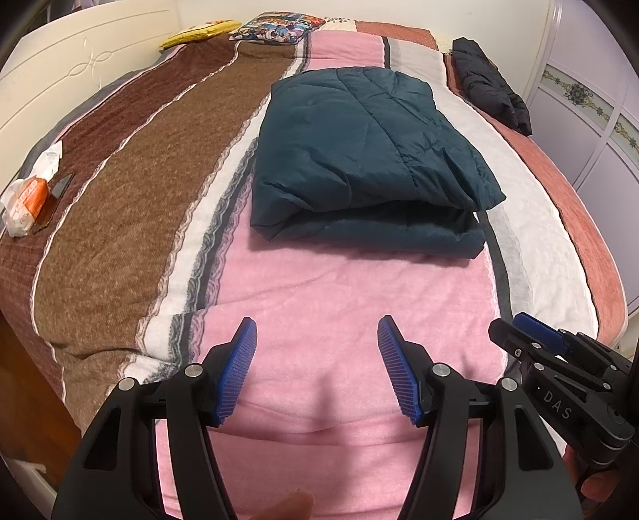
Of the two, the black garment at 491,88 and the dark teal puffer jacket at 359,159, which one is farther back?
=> Probably the black garment.
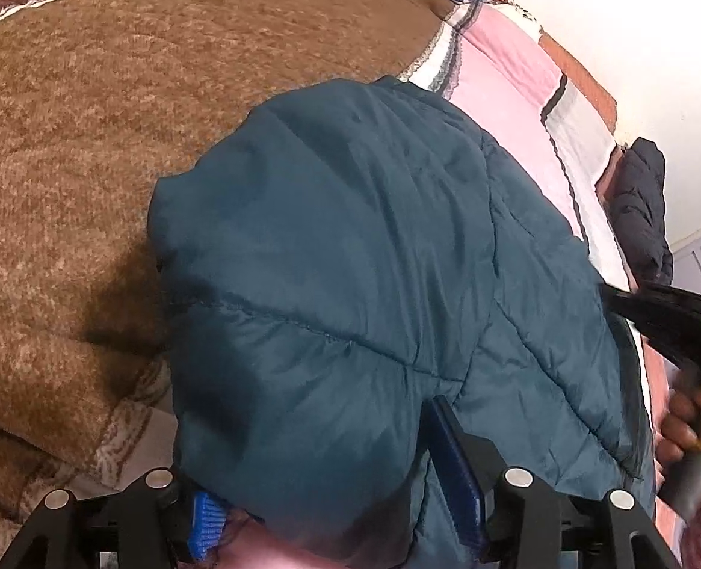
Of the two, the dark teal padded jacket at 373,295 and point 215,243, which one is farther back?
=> Probably the dark teal padded jacket at 373,295.
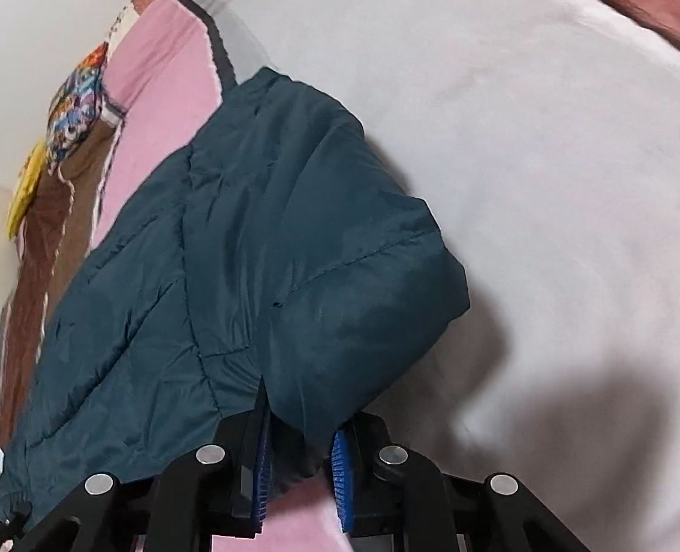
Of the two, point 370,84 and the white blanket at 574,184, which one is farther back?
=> Probably point 370,84.
